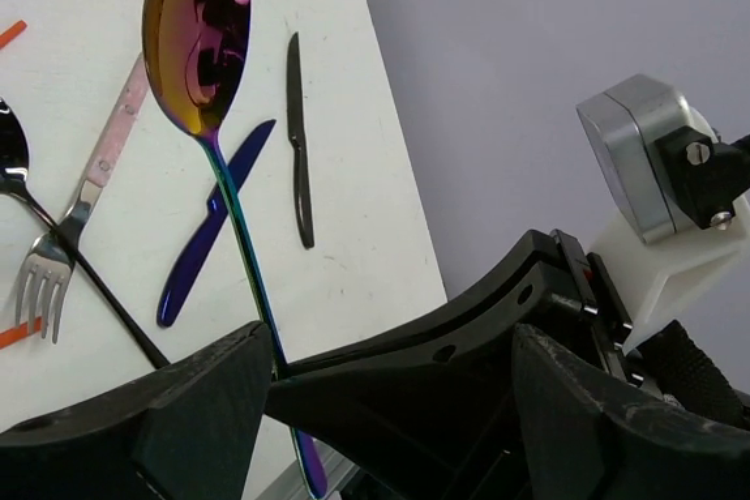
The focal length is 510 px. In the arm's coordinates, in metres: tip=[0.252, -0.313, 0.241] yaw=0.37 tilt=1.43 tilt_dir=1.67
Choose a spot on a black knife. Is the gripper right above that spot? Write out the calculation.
Black knife: pixel (294, 59)
Going straight down, the gripper lands: left of the picture
Gap right in the picture ≈ 0.158 m
Gap up in the picture ≈ 0.341 m
Picture right, in the arm's axes = (cos(yaw), sin(yaw)) = (cos(0.37), sin(0.37)) = (0.932, 0.362)
Picture up, in the arm's axes = (-sin(yaw), cos(yaw)) = (-0.362, 0.932)
Move = gap right × picture right + gap up × picture up = 0.158 × (0.932, 0.362) + 0.341 × (-0.362, 0.932) = (0.024, 0.375) m
Target = tip + move = (0.252, -0.313) + (0.024, 0.375) = (0.276, 0.062) m
Distance to move = √(0.024² + 0.375²) = 0.376 m
Lined up (within 0.02 m)? 0.376 ≥ 0.02, so no
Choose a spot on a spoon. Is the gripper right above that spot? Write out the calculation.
Spoon: pixel (196, 13)
Going straight down, the gripper lands: left of the picture
Gap right in the picture ≈ -0.063 m (as if seen from straight overhead; perspective puts the point's pixel right of the landing spot)
Gap up in the picture ≈ 0.079 m
Picture right, in the arm's axes = (cos(yaw), sin(yaw)) = (cos(0.37), sin(0.37)) = (0.932, 0.362)
Picture up, in the arm's axes = (-sin(yaw), cos(yaw)) = (-0.362, 0.932)
Move = gap right × picture right + gap up × picture up = -0.063 × (0.932, 0.362) + 0.079 × (-0.362, 0.932) = (-0.087, 0.051) m
Target = tip + move = (0.252, -0.313) + (-0.087, 0.051) = (0.165, -0.262) m
Distance to move = √((-0.087)² + 0.051²) = 0.101 m
Lined up (within 0.02 m)? 0.101 ≥ 0.02, so no
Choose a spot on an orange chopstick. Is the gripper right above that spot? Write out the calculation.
Orange chopstick: pixel (21, 26)
Going straight down, the gripper lands: left of the picture
Gap right in the picture ≈ -0.043 m (as if seen from straight overhead; perspective puts the point's pixel right of the landing spot)
Gap up in the picture ≈ 0.196 m
Picture right, in the arm's axes = (cos(yaw), sin(yaw)) = (cos(0.37), sin(0.37)) = (0.932, 0.362)
Picture up, in the arm's axes = (-sin(yaw), cos(yaw)) = (-0.362, 0.932)
Move = gap right × picture right + gap up × picture up = -0.043 × (0.932, 0.362) + 0.196 × (-0.362, 0.932) = (-0.111, 0.167) m
Target = tip + move = (0.252, -0.313) + (-0.111, 0.167) = (0.141, -0.146) m
Distance to move = √((-0.111)² + 0.167²) = 0.201 m
Lined up (within 0.02 m)? 0.201 ≥ 0.02, so no
